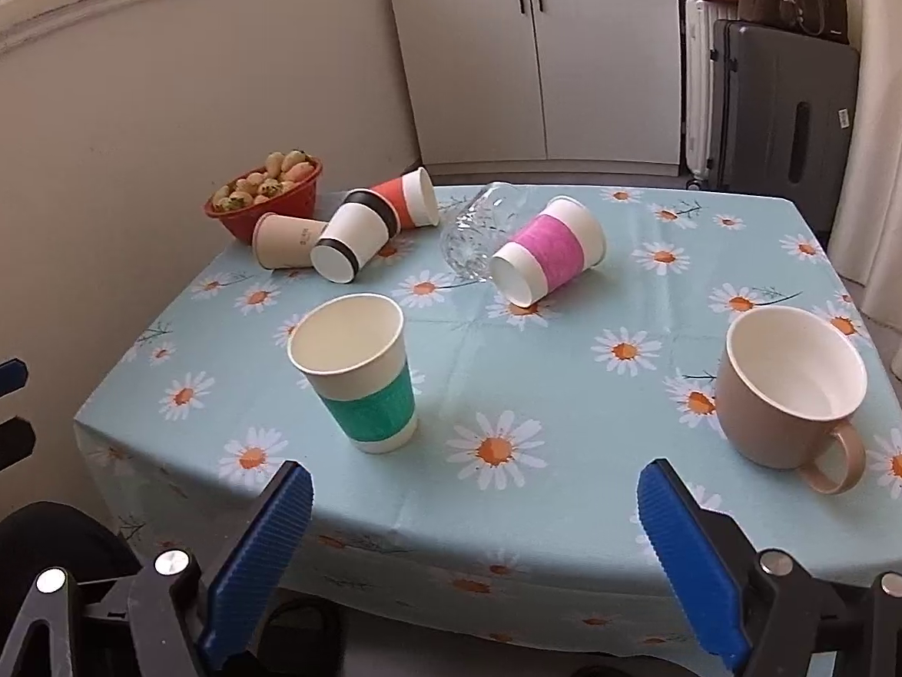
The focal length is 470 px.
If something struck the tan cup located at (790, 379) on its left as seen in the photo, would the tan cup located at (790, 379) move toward the middle or the edge of the frame?
the edge
After the tan cup located at (790, 379) and the green-banded paper cup located at (346, 345) trade places, the green-banded paper cup located at (346, 345) ends up on which side of where it started in the image, left or right?
right
